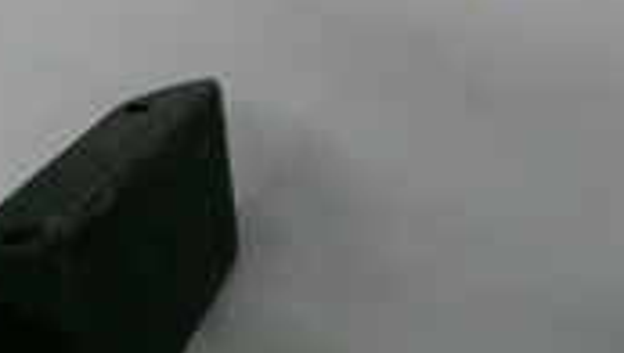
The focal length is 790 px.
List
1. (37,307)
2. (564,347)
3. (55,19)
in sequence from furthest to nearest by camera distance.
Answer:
(55,19), (564,347), (37,307)

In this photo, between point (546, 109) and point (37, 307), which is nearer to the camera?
point (37, 307)

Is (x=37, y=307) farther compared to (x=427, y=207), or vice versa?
(x=427, y=207)

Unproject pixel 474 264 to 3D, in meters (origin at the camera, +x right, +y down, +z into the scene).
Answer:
(0.021, 0.011, 0.100)

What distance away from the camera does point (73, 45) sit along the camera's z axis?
0.12 meters

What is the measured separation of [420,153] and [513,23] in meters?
0.03

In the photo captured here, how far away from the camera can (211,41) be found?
119mm

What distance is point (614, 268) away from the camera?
3.79 inches

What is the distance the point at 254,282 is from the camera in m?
0.10

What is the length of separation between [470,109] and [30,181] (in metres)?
0.06

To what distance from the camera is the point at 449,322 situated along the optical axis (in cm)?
9.8

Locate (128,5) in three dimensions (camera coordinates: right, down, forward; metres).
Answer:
(-0.027, -0.026, 0.124)

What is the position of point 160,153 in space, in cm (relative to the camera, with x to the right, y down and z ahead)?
(-1.3, -0.2, 7.5)

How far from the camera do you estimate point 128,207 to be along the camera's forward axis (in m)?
0.07

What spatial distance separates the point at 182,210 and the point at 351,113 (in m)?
0.04

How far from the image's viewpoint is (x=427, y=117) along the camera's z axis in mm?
109

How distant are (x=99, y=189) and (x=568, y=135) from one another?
6.4 centimetres

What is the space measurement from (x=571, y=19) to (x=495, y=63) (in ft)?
0.04

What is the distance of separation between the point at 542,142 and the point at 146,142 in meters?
0.05

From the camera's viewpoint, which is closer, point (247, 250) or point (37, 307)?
point (37, 307)

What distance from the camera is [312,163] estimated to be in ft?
0.36

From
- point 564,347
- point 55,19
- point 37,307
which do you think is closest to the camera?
point 37,307

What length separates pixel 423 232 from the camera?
103mm
